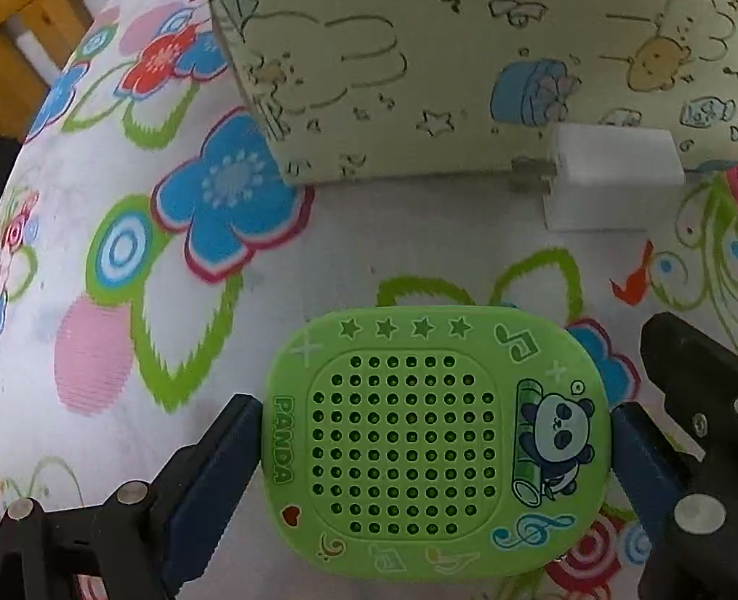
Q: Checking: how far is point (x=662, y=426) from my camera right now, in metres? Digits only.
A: 0.126
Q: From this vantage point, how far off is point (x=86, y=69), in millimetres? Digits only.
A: 274
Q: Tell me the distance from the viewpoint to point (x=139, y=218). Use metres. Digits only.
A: 0.198
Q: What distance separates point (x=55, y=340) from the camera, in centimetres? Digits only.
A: 18.4
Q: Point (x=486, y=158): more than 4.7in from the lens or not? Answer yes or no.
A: Yes
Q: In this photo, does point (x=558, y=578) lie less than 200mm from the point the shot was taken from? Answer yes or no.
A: Yes
